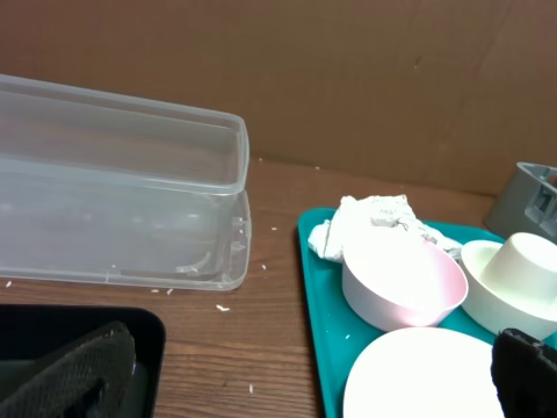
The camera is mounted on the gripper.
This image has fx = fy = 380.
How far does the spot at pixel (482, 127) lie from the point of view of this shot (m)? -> about 0.590 m
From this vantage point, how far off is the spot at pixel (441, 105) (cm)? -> about 56.7 cm
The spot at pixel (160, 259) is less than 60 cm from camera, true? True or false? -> true
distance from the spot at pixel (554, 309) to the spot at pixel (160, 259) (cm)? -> about 36.5 cm
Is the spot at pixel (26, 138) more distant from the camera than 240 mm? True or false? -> true
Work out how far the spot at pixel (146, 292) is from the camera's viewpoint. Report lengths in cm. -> about 33.0 cm
